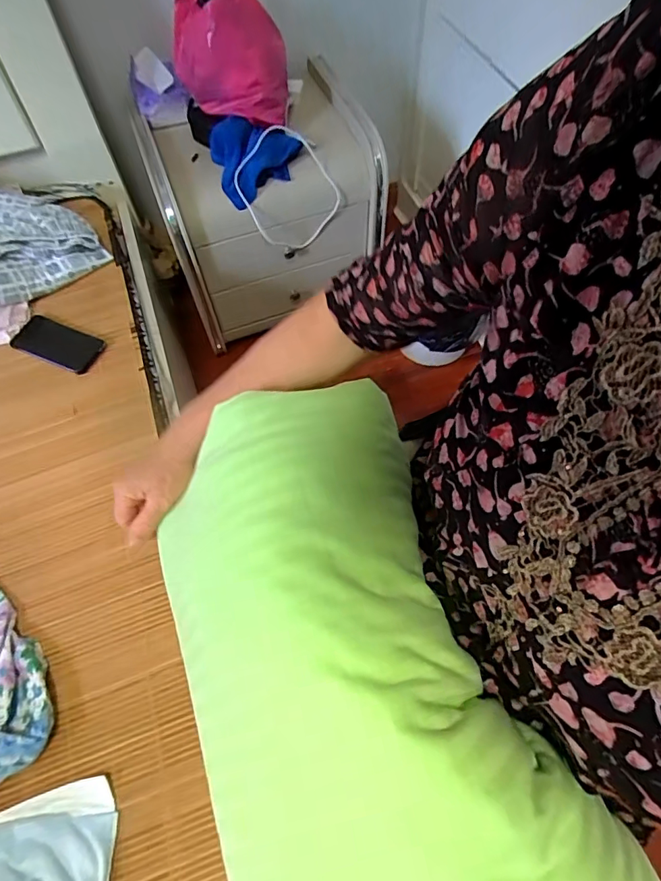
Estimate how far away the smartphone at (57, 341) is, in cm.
84.7
